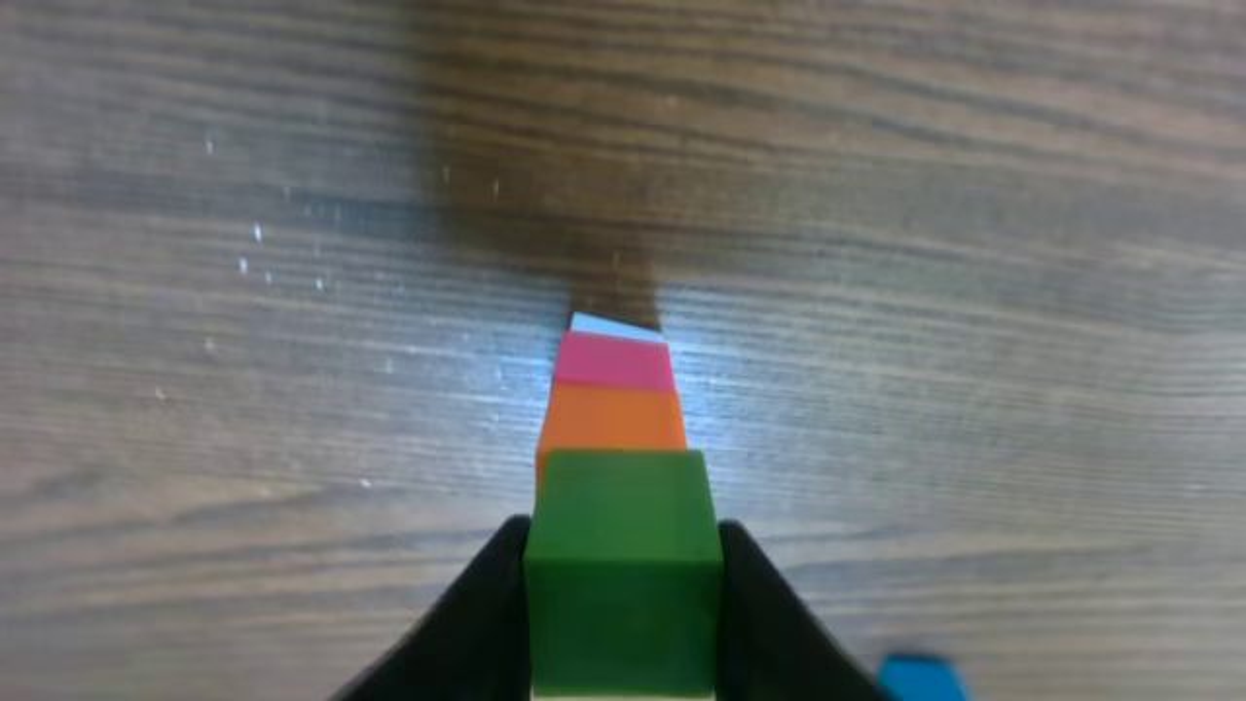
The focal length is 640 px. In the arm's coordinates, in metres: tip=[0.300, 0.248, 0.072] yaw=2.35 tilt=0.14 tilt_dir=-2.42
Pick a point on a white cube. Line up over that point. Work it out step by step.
White cube: at (608, 324)
Where the gripper would land: (621, 552)
Error right in the image ≈ -0.004 m
Error up in the image ≈ 0.010 m
Image right, in the arm's axes = (cos(yaw), sin(yaw)) = (cos(2.35), sin(2.35)) = (-0.703, 0.711)
Image up, in the arm's axes = (-sin(yaw), cos(yaw)) = (-0.711, -0.703)
Move = error right × image right + error up × image up = -0.004 × (-0.703, 0.711) + 0.010 × (-0.711, -0.703) = (-0.004, -0.010) m
New position = tip + move = (0.300, 0.248) + (-0.004, -0.010) = (0.296, 0.238) m
Length of the move = √((-0.004)² + (-0.010)²) = 0.011 m
Lined up before moving (within 0.02 m)? 0.011 < 0.02, so yes
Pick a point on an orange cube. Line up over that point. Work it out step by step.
Orange cube: at (614, 417)
Where the gripper would land: (621, 552)
Error right in the image ≈ -0.001 m
Error up in the image ≈ 0.007 m
Image right, in the arm's axes = (cos(yaw), sin(yaw)) = (cos(2.35), sin(2.35)) = (-0.703, 0.711)
Image up, in the arm's axes = (-sin(yaw), cos(yaw)) = (-0.711, -0.703)
Move = error right × image right + error up × image up = -0.001 × (-0.703, 0.711) + 0.007 × (-0.711, -0.703) = (-0.004, -0.006) m
New position = tip + move = (0.300, 0.248) + (-0.004, -0.006) = (0.296, 0.242) m
Length of the move = √((-0.004)² + (-0.006)²) = 0.007 m
Lined up before moving (within 0.02 m)? 0.007 < 0.02, so yes
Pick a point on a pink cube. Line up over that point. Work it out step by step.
Pink cube: at (614, 361)
Where the gripper would land: (621, 552)
Error right in the image ≈ -0.001 m
Error up in the image ≈ 0.008 m
Image right, in the arm's axes = (cos(yaw), sin(yaw)) = (cos(2.35), sin(2.35)) = (-0.703, 0.711)
Image up, in the arm's axes = (-sin(yaw), cos(yaw)) = (-0.711, -0.703)
Move = error right × image right + error up × image up = -0.001 × (-0.703, 0.711) + 0.008 × (-0.711, -0.703) = (-0.005, -0.006) m
New position = tip + move = (0.300, 0.248) + (-0.005, -0.006) = (0.295, 0.242) m
Length of the move = √((-0.005)² + (-0.006)²) = 0.008 m
Lined up before moving (within 0.02 m)? 0.008 < 0.02, so yes
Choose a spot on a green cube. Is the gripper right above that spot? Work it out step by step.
Green cube: at (620, 515)
Where the gripper would land: (621, 552)
Error right in the image ≈ 0.000 m
Error up in the image ≈ 0.011 m
Image right, in the arm's axes = (cos(yaw), sin(yaw)) = (cos(2.35), sin(2.35)) = (-0.703, 0.711)
Image up, in the arm's axes = (-sin(yaw), cos(yaw)) = (-0.711, -0.703)
Move = error right × image right + error up × image up = 0.000 × (-0.703, 0.711) + 0.011 × (-0.711, -0.703) = (-0.008, -0.008) m
New position = tip + move = (0.300, 0.248) + (-0.008, -0.008) = (0.292, 0.240) m
Length of the move = √((-0.008)² + (-0.008)²) = 0.011 m
Lined up (within 0.02 m)? 0.011 < 0.02, so yes
